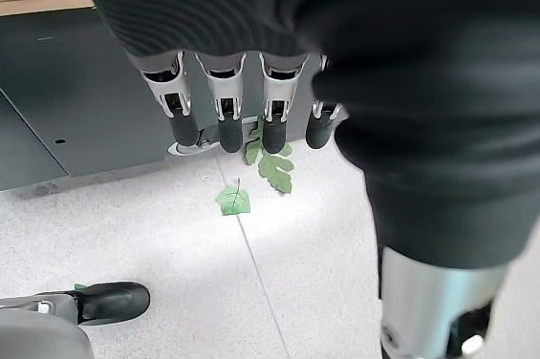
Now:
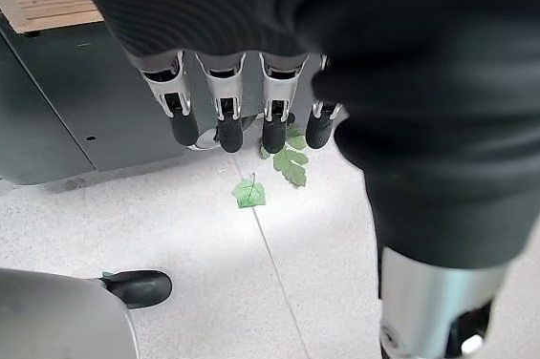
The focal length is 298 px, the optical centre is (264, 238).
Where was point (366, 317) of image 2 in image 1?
[352, 327]
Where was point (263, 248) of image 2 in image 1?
[247, 257]
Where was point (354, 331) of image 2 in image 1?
[340, 342]
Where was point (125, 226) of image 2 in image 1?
[101, 235]
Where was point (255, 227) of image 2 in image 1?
[239, 235]
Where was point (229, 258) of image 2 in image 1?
[212, 267]
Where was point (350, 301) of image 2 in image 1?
[336, 310]
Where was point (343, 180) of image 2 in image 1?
[329, 187]
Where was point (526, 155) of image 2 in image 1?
on the gripper
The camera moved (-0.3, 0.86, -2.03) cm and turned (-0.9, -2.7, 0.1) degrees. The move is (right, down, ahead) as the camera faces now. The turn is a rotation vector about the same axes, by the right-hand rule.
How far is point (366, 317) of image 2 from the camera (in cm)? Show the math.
Same point in image 1: (352, 327)
Lens distortion: small
With the camera's turn undone = (352, 327) rotated by (0.9, 2.7, -0.1) degrees = (367, 323)
Shift in y = 323 - 317 = 6 px, too small to triangulate
Depth by eye ≈ 71.3 cm
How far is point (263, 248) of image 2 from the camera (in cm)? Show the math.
Same point in image 1: (247, 257)
Lens distortion: small
With the camera's turn undone = (247, 257) rotated by (0.9, 2.7, -0.1) degrees = (261, 252)
Shift in y = 252 - 248 = 4 px, too small to triangulate
Depth by eye ≈ 68.0 cm
